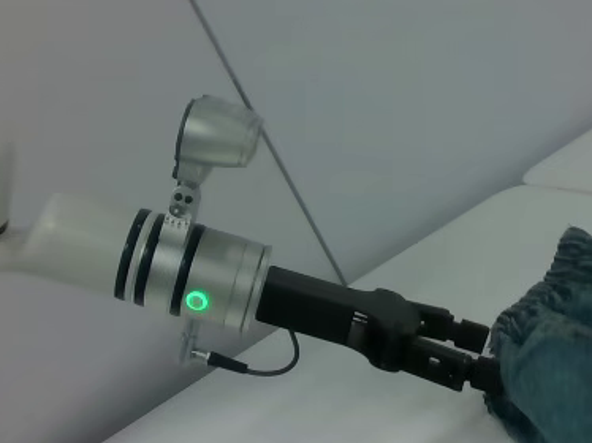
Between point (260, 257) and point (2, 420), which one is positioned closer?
point (260, 257)

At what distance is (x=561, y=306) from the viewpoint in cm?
65.2

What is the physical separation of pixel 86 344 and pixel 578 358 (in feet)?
1.68

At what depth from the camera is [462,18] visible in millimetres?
996

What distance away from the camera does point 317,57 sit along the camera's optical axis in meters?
0.95

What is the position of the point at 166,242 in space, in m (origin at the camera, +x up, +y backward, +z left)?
(-0.013, -0.573, 0.077)

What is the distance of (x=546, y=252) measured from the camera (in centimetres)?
82.0

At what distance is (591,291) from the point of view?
2.122 ft

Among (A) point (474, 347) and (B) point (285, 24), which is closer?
(A) point (474, 347)

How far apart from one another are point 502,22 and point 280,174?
0.29 metres

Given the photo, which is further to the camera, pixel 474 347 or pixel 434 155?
pixel 434 155

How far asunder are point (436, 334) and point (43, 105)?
0.44m

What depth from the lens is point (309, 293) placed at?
1.954 ft

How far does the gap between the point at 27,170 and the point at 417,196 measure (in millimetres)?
402

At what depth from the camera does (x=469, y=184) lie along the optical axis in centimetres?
104.1

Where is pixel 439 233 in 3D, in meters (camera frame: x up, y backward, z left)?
(-0.012, -1.005, -0.151)

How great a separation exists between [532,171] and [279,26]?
12.58 inches

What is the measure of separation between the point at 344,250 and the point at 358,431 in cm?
33.9

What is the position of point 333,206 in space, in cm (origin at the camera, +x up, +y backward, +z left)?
(1.6, -99.4, -3.9)

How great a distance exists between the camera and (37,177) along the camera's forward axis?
2.910 feet

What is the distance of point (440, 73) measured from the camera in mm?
1002
